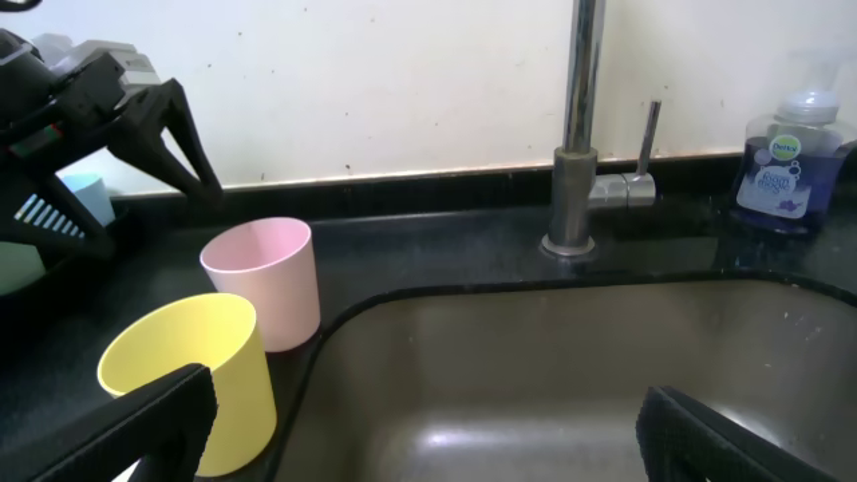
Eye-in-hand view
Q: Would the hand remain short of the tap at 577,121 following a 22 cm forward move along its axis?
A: Yes
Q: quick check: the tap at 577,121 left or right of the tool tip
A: Right
